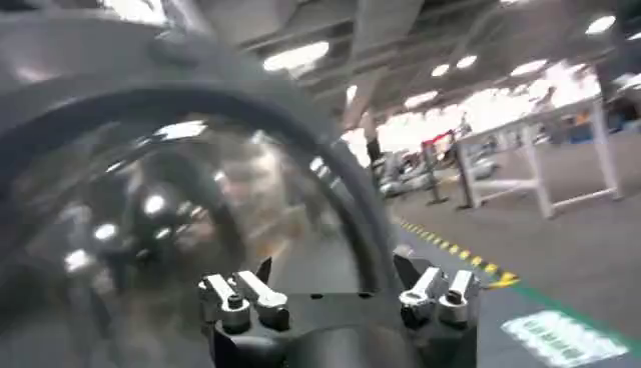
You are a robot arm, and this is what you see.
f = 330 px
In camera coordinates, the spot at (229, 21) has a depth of 5.43 m.
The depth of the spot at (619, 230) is 1.76 m.
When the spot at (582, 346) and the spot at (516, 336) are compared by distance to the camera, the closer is the spot at (582, 346).
